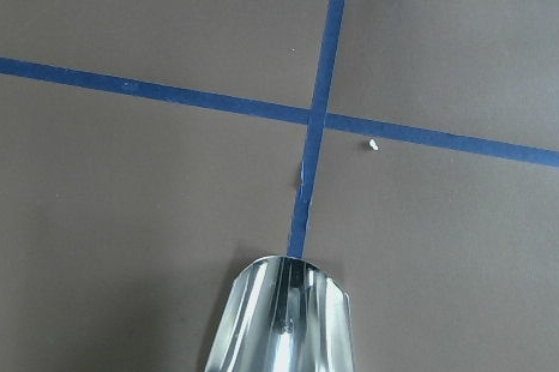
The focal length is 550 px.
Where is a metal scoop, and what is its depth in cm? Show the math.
Pixel: (278, 367)
Edge pixels: (215, 339), (350, 339)
Span in the image = 350 - 215 = 135 px
Real span ≈ 8.3 cm
Distance from the camera = focal length · real span / span in the image = 550 · 8.3 / 135 = 33.8 cm
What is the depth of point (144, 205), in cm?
34.7
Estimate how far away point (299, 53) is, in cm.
35.5
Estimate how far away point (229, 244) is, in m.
0.349
